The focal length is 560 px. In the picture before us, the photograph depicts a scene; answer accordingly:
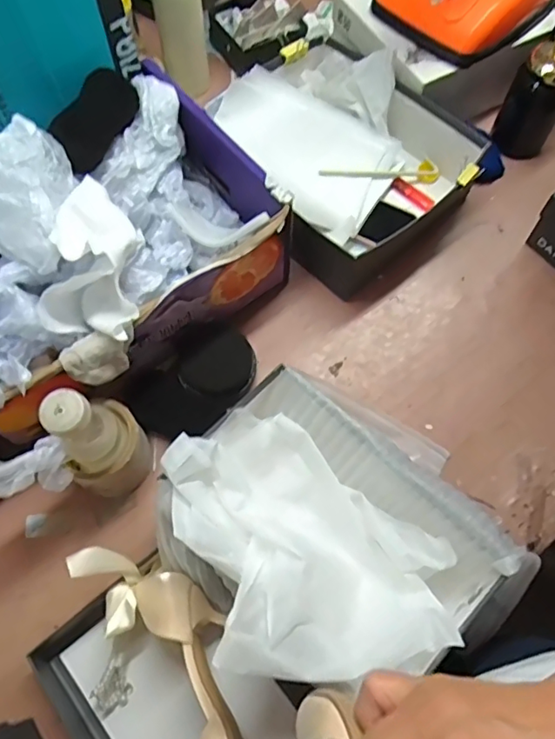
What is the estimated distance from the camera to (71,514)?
0.628 m

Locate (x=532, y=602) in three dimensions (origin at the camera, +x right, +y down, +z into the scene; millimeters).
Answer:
(557, 508, 1216)

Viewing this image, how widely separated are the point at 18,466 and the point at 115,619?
17.1 centimetres

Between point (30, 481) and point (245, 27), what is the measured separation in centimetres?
71.3

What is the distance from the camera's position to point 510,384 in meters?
0.677

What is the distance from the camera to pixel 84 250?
549 mm

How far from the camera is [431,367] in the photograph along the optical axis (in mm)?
680

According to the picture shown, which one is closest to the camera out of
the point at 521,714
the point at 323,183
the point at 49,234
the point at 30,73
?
the point at 521,714

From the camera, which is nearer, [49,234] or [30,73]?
[49,234]

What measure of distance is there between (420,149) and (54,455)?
631 millimetres

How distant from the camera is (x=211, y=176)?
2.362ft

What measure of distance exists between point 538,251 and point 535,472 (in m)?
0.299

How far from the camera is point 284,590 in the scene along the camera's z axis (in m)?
0.478

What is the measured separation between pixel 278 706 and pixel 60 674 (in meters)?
0.219

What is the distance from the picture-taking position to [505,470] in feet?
2.091

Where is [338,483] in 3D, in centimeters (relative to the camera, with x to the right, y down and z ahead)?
(6.3, 11.8, 57.5)

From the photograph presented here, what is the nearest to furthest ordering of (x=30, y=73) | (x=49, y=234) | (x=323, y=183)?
(x=49, y=234) < (x=30, y=73) < (x=323, y=183)

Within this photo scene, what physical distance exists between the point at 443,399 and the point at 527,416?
10.0 cm

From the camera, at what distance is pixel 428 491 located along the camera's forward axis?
53.2 cm

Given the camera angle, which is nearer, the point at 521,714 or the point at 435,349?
the point at 521,714

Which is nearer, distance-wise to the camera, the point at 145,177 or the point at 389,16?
the point at 145,177

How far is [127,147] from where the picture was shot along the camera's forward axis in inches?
25.09

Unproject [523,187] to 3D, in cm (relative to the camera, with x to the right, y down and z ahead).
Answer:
(35.0, -26.0, 79.5)
